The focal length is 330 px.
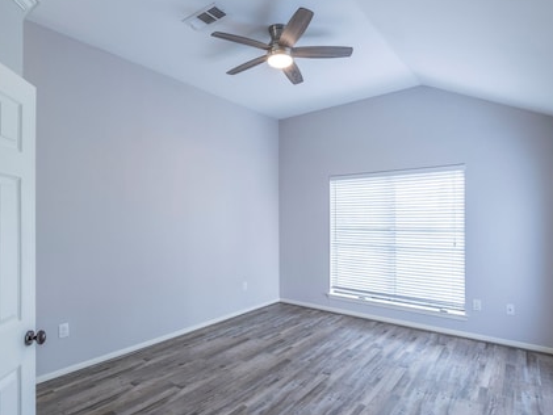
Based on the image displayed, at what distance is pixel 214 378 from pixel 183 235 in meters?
1.73

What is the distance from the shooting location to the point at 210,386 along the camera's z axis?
2676 millimetres

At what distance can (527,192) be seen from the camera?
3455 millimetres

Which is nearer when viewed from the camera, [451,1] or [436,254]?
[451,1]

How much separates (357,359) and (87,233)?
9.52 ft

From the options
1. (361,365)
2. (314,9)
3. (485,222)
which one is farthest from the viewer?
(485,222)

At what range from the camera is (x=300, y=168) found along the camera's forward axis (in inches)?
207

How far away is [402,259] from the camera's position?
4.28 m

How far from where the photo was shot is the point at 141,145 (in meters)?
3.55

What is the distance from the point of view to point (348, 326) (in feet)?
13.8

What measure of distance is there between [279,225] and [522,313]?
3393mm

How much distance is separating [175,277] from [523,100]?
13.4 ft

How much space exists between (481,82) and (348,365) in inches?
118

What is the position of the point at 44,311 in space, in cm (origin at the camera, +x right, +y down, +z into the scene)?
(-198, 89, 277)

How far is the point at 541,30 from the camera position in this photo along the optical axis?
79.4 inches

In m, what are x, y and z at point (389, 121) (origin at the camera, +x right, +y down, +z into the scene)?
(1.51, -1.14, 4.40)

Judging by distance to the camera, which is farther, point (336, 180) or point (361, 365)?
point (336, 180)

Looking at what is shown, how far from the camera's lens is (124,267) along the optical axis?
3.36 metres

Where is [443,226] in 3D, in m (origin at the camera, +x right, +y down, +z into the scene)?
(2.04, 0.24, 3.97)

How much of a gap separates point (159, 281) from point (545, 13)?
3.86 metres

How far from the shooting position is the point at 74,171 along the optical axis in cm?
302

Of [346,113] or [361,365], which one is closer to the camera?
[361,365]

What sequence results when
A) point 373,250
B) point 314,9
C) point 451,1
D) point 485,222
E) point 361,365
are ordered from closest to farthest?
point 451,1 < point 314,9 < point 361,365 < point 485,222 < point 373,250
